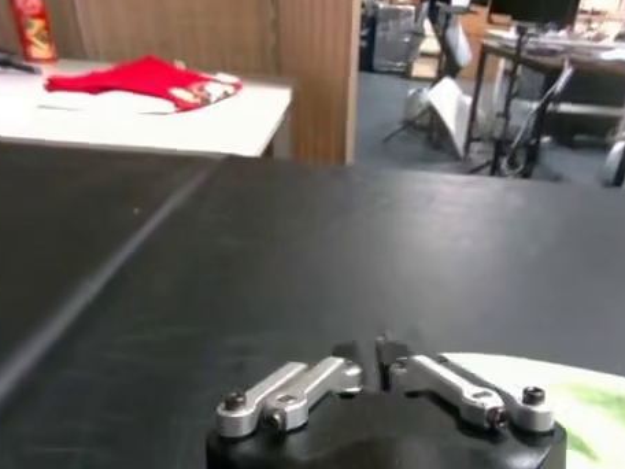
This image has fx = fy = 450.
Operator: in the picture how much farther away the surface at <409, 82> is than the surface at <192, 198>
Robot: Around 501.7 centimetres deeper.
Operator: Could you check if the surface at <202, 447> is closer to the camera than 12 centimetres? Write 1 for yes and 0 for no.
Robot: 0
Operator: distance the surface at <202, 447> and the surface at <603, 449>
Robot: The distance is about 18.5 centimetres.
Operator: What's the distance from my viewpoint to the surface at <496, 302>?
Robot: Around 30.7 centimetres.
